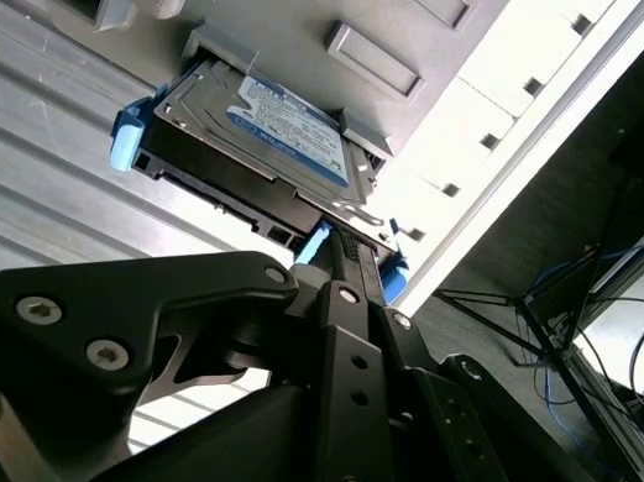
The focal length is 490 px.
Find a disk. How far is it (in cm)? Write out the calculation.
Pixel: (286, 124)
Endpoints: (179, 83), (373, 188)
Apparent size = sqrt((373 - 179)**2 + (188 - 83)**2) = 221 px
True size ~ 9.5 cm
Distance from the camera = focal length * true size / apparent size = 490 * 9.5 / 221 = 21.1 cm
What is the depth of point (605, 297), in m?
1.221
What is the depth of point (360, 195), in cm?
20.8
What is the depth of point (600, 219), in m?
1.236
